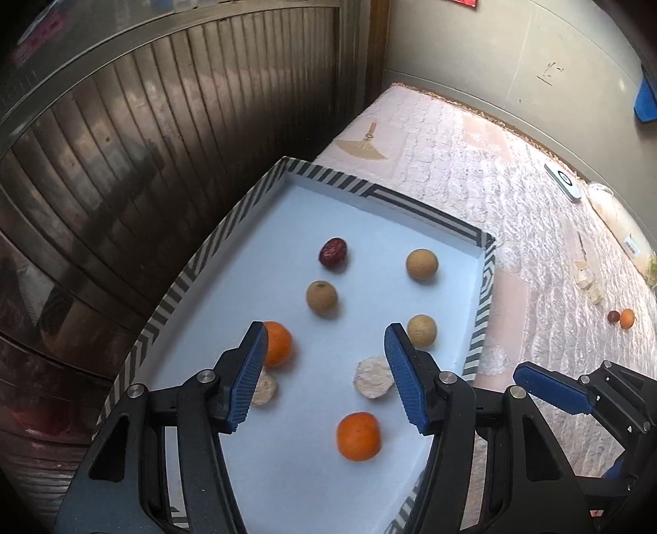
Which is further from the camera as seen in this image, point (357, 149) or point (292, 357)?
point (357, 149)

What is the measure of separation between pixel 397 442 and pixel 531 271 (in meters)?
0.232

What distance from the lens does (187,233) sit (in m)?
0.292

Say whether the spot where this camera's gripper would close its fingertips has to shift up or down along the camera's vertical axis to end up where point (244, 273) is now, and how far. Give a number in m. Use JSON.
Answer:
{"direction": "up", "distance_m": 0.031}

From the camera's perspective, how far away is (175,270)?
0.956 ft

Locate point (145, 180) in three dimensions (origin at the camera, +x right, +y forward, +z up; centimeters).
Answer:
(-18.3, 20.0, 9.0)

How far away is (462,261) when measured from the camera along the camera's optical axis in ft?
0.728

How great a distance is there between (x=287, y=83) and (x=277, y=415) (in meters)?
0.455

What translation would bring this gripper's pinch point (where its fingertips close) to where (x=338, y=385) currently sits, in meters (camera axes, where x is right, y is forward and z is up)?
(0.010, 0.039, -0.050)

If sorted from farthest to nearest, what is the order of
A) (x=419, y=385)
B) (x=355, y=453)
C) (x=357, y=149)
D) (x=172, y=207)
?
(x=357, y=149)
(x=172, y=207)
(x=355, y=453)
(x=419, y=385)

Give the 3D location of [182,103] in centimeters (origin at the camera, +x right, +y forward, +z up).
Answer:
(-15.1, 19.4, 17.5)

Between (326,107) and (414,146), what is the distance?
29.5 cm

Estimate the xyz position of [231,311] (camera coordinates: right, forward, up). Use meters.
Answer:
(-0.077, 0.197, -0.035)

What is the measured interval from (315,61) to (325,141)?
0.748 feet

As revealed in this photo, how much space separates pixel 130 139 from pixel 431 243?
30.9 cm

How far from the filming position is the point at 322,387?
6.65 inches

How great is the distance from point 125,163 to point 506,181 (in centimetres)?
47.8

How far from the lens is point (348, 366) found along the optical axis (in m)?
0.177

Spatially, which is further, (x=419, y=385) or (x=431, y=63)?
(x=431, y=63)

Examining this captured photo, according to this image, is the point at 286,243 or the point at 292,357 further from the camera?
the point at 286,243

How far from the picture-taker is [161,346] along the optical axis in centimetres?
17.1

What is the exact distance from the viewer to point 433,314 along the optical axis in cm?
19.6

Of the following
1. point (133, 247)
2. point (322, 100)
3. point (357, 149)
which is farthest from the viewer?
point (322, 100)

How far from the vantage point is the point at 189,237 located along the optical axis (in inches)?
11.82

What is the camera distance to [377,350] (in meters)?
0.183

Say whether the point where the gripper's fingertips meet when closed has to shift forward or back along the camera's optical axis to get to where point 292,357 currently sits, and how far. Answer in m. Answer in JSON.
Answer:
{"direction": "forward", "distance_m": 0.049}

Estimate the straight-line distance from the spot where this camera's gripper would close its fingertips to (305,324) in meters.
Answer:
0.065
